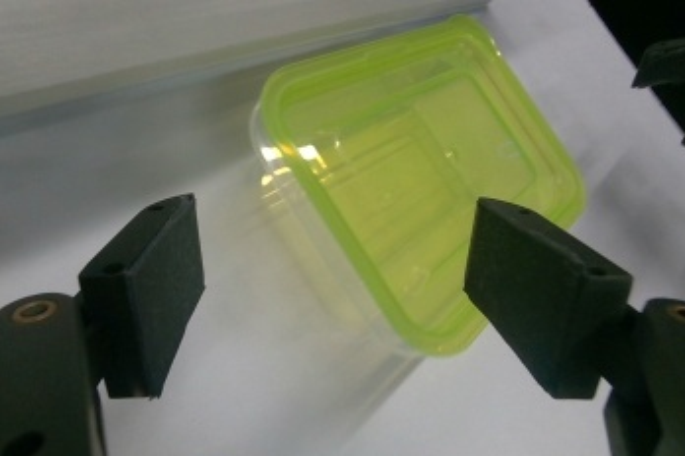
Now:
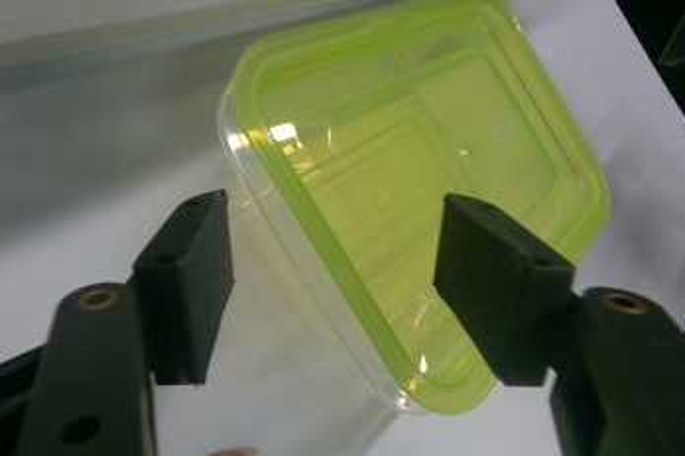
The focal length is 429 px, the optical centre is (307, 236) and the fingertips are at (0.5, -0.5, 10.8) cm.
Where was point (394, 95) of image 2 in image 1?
[393, 111]
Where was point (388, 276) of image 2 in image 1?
[395, 261]
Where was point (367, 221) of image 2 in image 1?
[374, 215]
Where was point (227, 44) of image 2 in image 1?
[253, 73]
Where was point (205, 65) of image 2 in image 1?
[235, 91]
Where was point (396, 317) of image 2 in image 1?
[403, 294]
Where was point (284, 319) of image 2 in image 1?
[301, 296]
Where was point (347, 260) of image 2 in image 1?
[360, 248]
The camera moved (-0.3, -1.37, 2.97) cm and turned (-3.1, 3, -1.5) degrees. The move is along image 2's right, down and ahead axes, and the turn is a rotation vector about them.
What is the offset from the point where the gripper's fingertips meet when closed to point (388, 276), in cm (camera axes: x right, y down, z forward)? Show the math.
In image 1: (395, 261)
Lens distortion: small
Corrected for the turn = (395, 261) rotated by (3.1, -3, 1.5) degrees = (371, 240)
Shift in y = 240 − 276 = -36 px
Pixels from centre = 240 − 236 = 4 px
Depth = (focal length × move down − pixels from centre × move ahead) / shift = (429 × (-1.37) − 4 × 2.97) / (-36) = (-587.73 − 11.88) / (-36) = -599.61 / (-36) = 16.7 cm
Right of the camera = (x − centre x) × depth / focal length = (388 − 307) × 16.7 / 429 = 3.2 cm
Down from the camera = (y − centre y) × depth / focal length = (276 − 236) × 16.7 / 429 = 1.6 cm
From the fingertips = (right, down, depth) − fingertips = (3.2, 1.6, 16.7) − (0.5, -0.5, 10.8) = (2.7, 2.1, 5.9) cm
Between the fingers? no
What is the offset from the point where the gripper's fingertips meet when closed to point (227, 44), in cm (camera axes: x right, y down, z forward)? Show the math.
In image 1: (253, 73)
Lens distortion: small
Corrected for the turn = (253, 73) rotated by (3.1, -3, 1.5) degrees = (233, 43)
Shift in x = 233 − 227 = 6 px, too small to triangulate
Depth ≈ 16.4 cm
Right of the camera = (x − centre x) × depth / focal length = (227 − 307) × 16.4 / 429 = -3.1 cm
Down from the camera = (y − centre y) × depth / focal length = (44 − 236) × 16.4 / 429 = -7.3 cm
From the fingertips = (right, down, depth) − fingertips = (-3.1, -7.3, 16.4) − (0.5, -0.5, 10.8) = (-3.6, -6.8, 5.6) cm
Between the fingers? no
